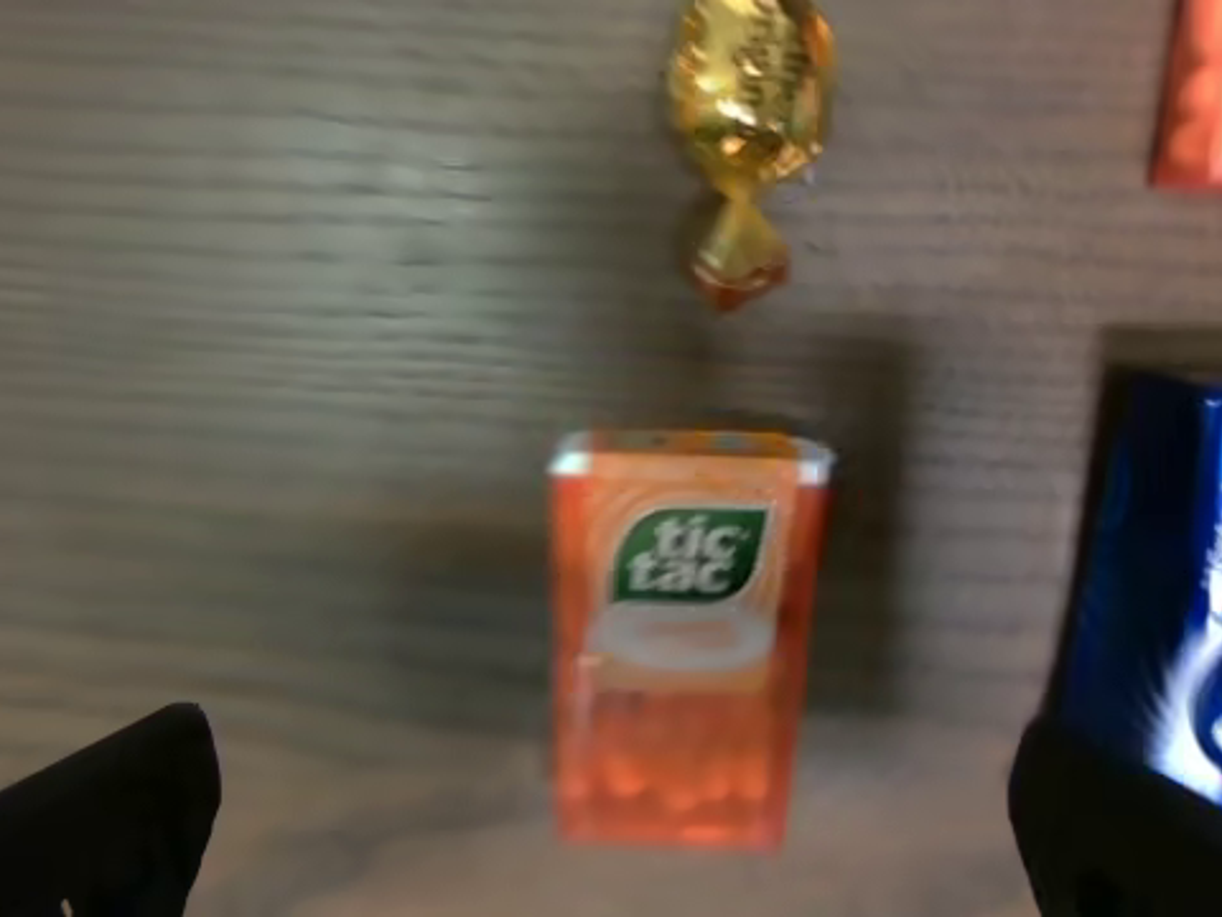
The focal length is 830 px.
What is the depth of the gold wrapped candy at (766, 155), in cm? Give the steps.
Physical size: about 1.7 cm
Edges: (686, 155), (818, 155)
Apparent size = 818 - 686 = 132 px
Distance from the camera = focal length * physical size / apparent size = 830 * 1.7 / 132 = 10.7 cm
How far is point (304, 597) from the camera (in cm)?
13.1
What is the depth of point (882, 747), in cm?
13.5
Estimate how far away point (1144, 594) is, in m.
0.115
